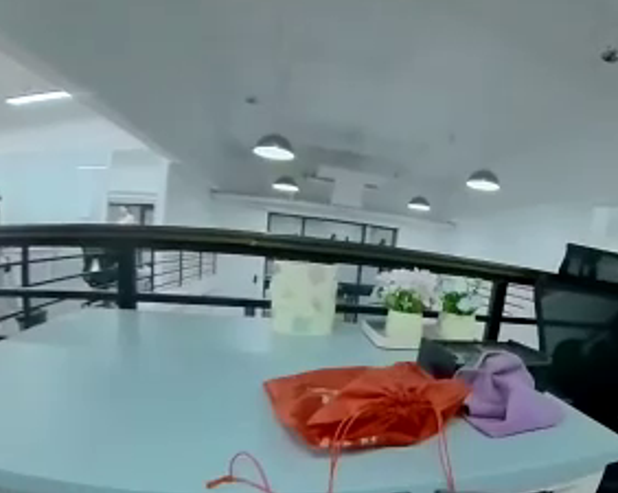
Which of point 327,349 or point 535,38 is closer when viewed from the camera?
point 327,349

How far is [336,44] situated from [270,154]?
1.539 metres

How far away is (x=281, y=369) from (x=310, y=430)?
0.983 feet

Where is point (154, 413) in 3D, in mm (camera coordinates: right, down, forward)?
(-217, 206, 409)

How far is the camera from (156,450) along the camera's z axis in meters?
0.323

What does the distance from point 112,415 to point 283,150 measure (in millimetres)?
4206

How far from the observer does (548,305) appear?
103.2cm

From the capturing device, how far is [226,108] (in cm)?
494.6

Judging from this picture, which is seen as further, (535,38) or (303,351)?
(535,38)

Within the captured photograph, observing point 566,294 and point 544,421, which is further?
point 566,294

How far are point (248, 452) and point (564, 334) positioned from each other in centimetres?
122.8

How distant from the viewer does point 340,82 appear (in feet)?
14.504

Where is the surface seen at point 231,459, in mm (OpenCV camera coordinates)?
(-95, 217, 314)

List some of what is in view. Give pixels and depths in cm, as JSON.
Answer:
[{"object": "bag", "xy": [364, 408], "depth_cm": 30.7}]

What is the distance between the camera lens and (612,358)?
876mm

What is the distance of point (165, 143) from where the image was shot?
4.734m

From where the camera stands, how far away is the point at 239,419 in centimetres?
40.3

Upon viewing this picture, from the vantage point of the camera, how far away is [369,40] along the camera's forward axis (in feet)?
11.991
